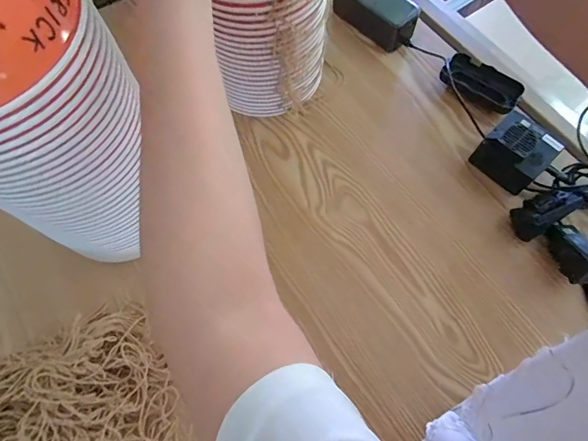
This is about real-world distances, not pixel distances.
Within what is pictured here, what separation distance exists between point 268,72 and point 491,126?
1.036ft

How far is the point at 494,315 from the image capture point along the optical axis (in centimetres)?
42.3

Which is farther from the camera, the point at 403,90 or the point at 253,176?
the point at 403,90

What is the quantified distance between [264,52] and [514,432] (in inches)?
17.20

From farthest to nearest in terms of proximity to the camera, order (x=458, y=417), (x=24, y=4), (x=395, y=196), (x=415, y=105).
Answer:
(x=415, y=105), (x=395, y=196), (x=458, y=417), (x=24, y=4)

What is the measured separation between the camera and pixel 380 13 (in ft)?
1.804

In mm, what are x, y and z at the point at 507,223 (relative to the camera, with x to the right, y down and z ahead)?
(266, 3, 460)

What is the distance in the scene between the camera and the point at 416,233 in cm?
46.1

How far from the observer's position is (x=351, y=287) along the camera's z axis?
1.442 ft

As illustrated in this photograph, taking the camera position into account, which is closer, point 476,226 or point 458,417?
point 458,417

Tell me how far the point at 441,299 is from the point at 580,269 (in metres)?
0.148

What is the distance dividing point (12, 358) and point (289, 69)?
1.368ft

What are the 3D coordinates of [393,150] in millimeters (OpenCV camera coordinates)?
(135, -95, 505)

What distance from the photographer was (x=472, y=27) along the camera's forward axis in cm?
59.0

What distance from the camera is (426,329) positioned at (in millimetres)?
420

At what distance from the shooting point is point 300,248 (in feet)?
1.495

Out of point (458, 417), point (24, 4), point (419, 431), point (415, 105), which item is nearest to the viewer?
point (24, 4)

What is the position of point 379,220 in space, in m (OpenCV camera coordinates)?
(0.108, -0.001, 0.469)

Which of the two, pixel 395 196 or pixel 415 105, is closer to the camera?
pixel 395 196

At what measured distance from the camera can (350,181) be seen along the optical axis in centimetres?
48.9

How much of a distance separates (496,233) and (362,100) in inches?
10.03

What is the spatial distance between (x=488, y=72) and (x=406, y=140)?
0.155 m

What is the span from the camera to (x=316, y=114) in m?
0.528
